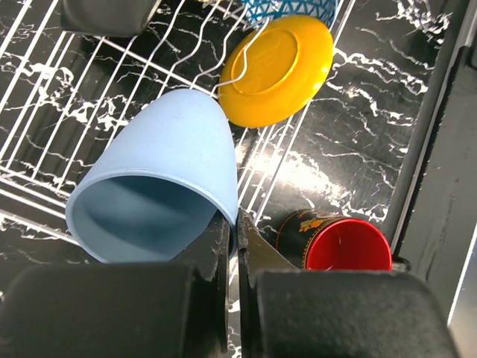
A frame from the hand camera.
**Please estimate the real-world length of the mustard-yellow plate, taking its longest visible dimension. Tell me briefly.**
About 5.7 inches, I think.

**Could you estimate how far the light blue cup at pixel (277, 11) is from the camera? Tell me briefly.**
About 13.5 inches from the camera.

